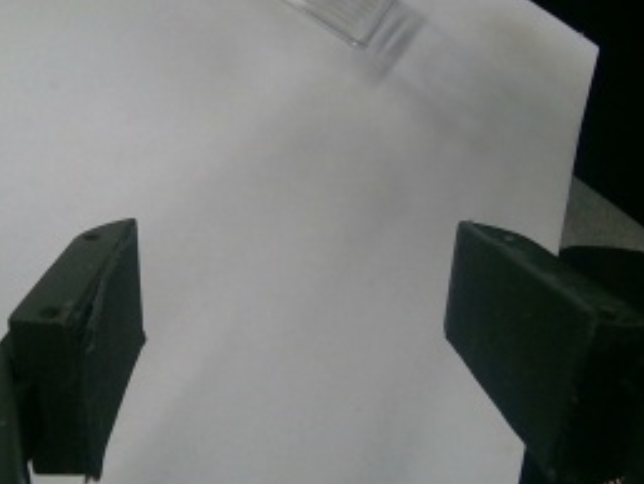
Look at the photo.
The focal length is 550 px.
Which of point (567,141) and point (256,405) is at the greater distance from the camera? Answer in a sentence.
Point (567,141) lies farther out.

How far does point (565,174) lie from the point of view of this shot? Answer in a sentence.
I'd estimate 372 millimeters.

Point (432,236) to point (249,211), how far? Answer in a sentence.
My estimate is 97 millimeters.

